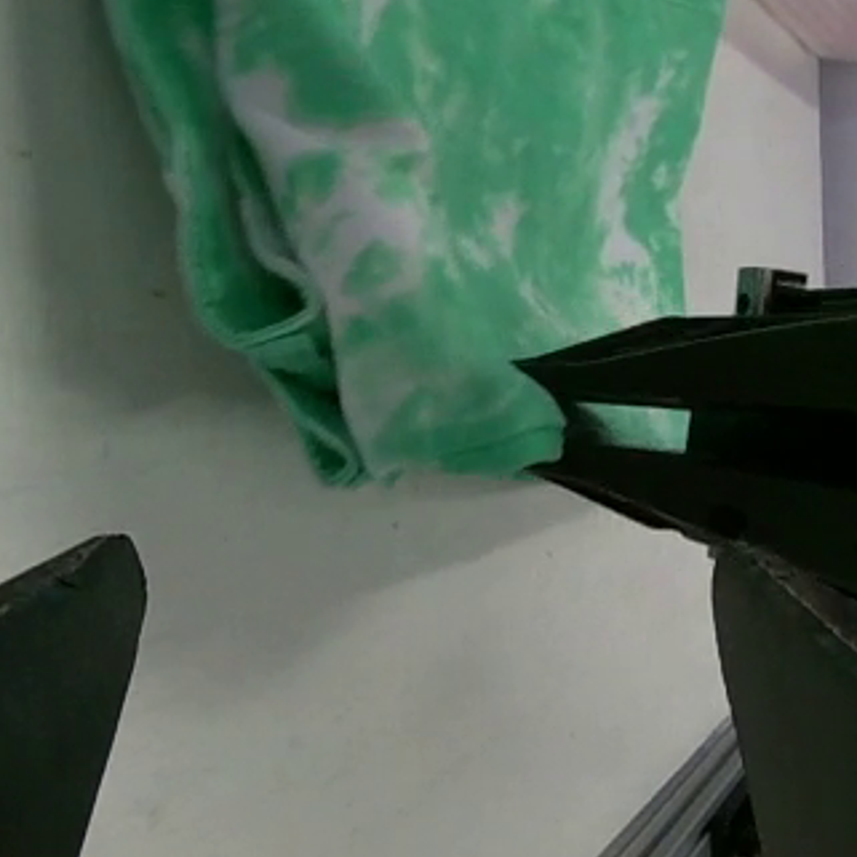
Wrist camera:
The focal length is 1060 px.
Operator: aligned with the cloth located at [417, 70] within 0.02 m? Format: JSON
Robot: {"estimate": false}
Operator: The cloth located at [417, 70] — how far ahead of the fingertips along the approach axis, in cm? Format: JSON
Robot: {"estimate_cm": 17.6}
